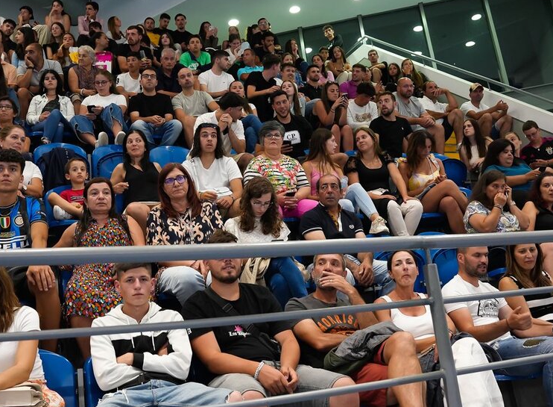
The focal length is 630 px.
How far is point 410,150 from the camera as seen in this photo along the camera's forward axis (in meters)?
4.79

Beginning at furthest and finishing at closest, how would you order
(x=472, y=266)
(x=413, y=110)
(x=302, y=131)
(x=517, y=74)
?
(x=517, y=74) > (x=413, y=110) > (x=302, y=131) > (x=472, y=266)

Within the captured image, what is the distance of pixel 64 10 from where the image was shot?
30.8 feet

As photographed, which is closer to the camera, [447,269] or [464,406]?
[464,406]

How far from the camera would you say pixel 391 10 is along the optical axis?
10197mm

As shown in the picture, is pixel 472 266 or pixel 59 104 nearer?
pixel 472 266

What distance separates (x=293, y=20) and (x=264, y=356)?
27.8 feet

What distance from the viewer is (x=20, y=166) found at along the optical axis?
10.3 feet

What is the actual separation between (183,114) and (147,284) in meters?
3.07

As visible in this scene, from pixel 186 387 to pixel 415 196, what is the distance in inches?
112

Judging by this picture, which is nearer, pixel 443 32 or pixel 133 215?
pixel 133 215

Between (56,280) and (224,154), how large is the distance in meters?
1.85

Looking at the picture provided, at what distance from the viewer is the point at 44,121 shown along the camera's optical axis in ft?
16.4

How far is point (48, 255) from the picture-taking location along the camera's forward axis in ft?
3.42

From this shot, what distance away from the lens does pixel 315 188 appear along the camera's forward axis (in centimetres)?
448

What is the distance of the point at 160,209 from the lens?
3.46 metres

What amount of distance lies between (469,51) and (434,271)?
30.5 ft

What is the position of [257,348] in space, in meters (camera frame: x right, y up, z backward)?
(-0.07, -0.57, -2.49)

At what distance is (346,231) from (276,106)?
6.75ft

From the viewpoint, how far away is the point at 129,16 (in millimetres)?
9277

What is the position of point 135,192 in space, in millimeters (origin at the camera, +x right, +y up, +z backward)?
(-905, 72, -4024)

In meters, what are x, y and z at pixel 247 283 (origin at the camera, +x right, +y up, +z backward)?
(-0.13, -0.35, -2.80)

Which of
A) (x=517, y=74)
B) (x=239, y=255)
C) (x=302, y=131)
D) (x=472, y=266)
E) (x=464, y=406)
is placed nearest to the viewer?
(x=239, y=255)
